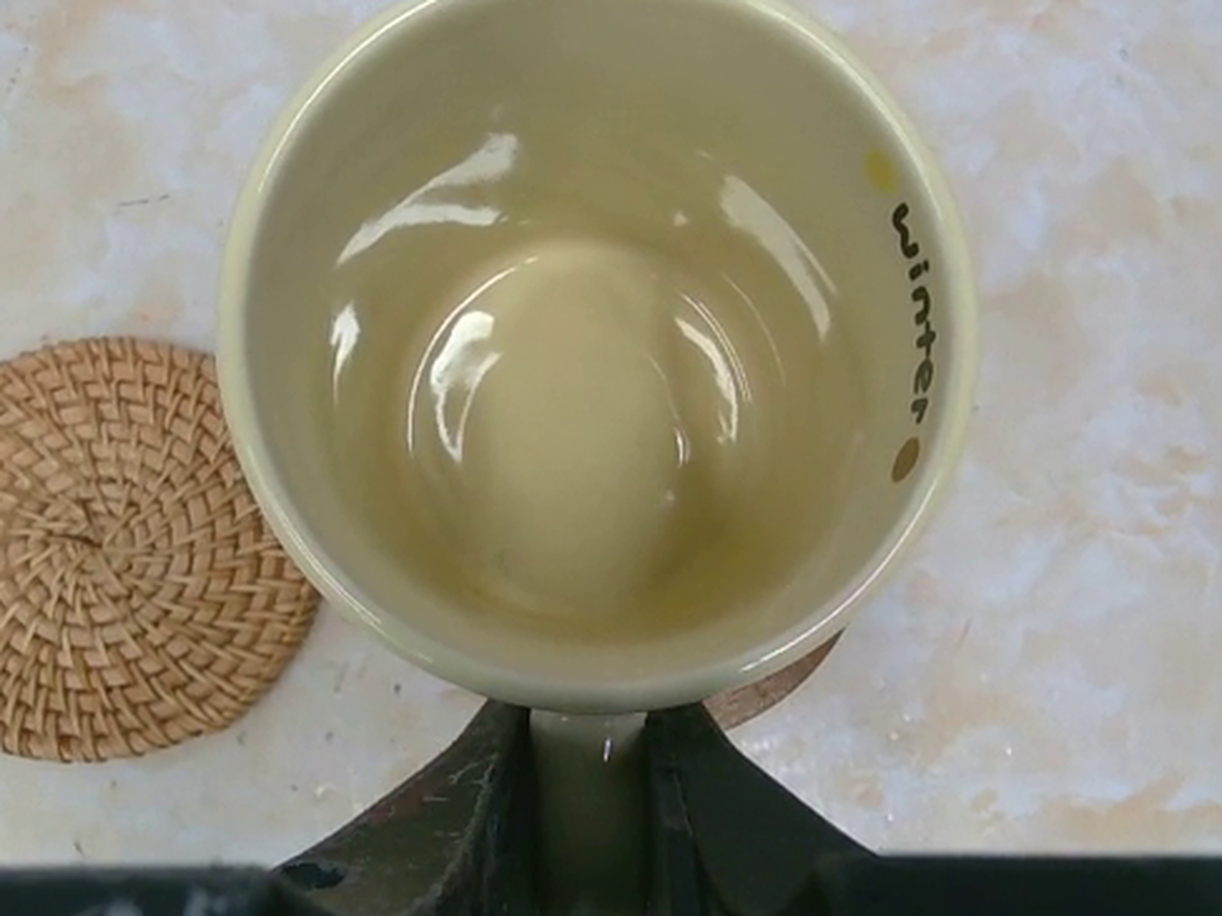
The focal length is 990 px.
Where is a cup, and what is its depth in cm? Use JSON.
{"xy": [600, 304], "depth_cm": 13.6}
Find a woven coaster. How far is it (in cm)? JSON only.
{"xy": [86, 596], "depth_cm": 21.5}
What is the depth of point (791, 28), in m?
0.106
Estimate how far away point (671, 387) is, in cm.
13.6
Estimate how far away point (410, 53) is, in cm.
10.7
